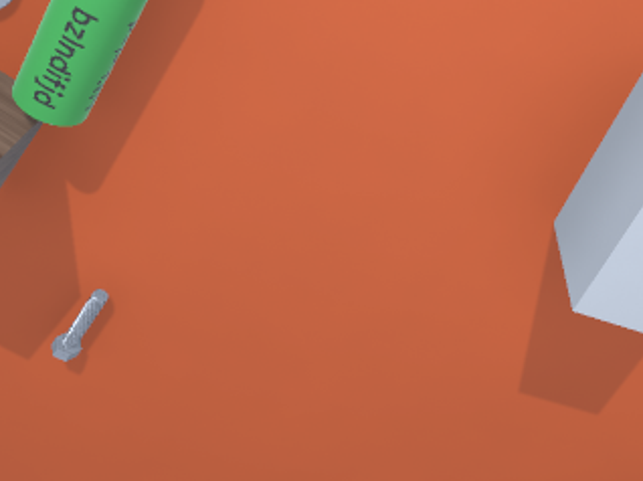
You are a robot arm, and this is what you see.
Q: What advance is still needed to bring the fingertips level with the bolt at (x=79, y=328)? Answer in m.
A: about 0.102 m
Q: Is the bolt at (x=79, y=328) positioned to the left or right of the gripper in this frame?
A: left
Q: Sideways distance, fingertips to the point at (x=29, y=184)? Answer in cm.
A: left 10.6 cm
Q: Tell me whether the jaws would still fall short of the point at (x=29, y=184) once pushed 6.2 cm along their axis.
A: yes
